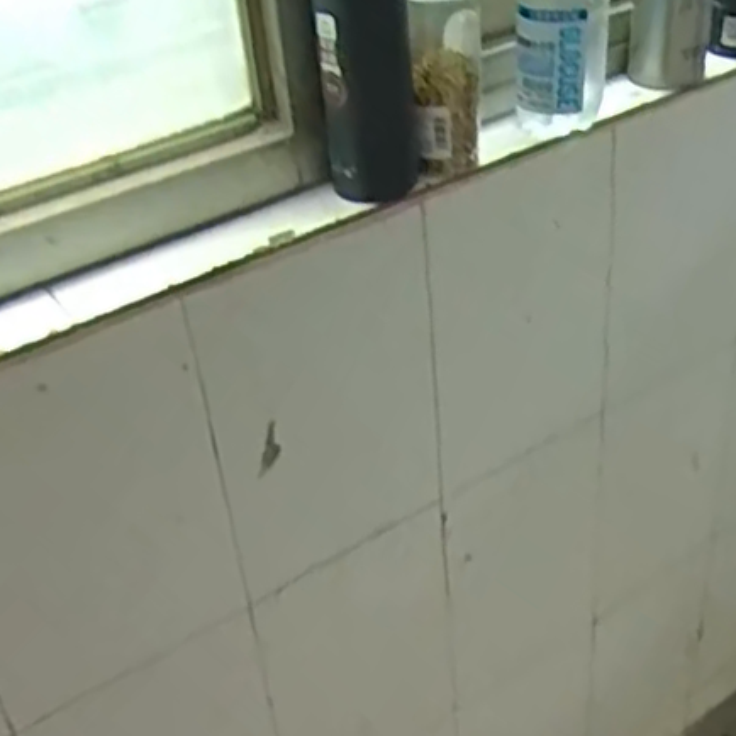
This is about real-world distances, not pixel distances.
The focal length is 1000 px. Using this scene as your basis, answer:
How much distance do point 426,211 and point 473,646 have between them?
0.524m

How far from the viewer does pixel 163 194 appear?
71.2 cm

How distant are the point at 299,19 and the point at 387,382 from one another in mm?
294

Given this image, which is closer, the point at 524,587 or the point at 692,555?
the point at 524,587

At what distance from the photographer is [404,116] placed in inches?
28.47

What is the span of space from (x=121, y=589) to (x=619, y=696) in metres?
0.820

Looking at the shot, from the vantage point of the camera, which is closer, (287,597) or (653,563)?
(287,597)

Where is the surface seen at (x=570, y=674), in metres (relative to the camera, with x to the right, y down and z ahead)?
(0.244, 0.369, 1.235)

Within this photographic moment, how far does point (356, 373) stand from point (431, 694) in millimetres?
437

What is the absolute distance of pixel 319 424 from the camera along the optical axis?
31.57 inches

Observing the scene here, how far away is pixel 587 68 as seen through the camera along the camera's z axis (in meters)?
0.782

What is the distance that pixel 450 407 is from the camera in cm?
88.4

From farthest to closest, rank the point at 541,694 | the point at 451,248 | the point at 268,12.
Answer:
the point at 541,694, the point at 451,248, the point at 268,12

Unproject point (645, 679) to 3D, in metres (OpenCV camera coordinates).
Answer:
(0.372, 0.417, 1.377)

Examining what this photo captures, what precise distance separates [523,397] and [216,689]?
1.234 ft

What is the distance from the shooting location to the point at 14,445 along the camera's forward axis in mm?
648

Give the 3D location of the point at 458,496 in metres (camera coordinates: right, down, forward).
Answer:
(0.085, 0.120, 0.952)

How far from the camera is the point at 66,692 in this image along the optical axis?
773 millimetres

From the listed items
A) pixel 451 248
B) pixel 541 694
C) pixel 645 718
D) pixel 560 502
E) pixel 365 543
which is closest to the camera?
pixel 451 248

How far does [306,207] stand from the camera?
73.8 centimetres

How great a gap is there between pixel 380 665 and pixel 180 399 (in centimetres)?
42.7

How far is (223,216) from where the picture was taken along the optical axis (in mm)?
746

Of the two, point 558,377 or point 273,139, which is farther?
point 558,377
